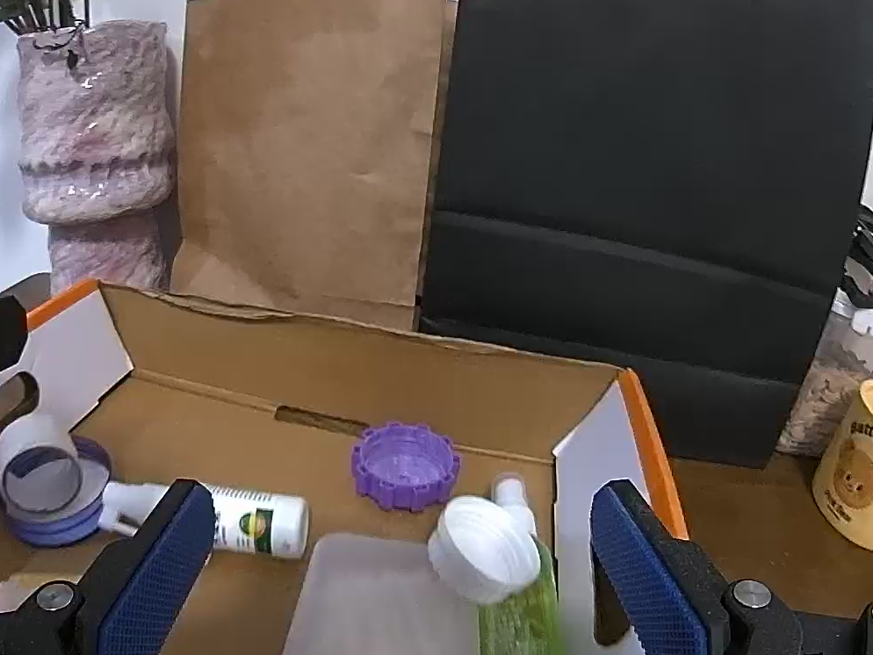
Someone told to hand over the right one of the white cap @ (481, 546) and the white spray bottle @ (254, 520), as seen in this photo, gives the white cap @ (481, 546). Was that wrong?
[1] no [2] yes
[1]
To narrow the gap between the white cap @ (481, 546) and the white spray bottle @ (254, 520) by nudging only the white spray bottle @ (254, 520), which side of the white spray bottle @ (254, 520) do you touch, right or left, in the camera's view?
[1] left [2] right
[1]
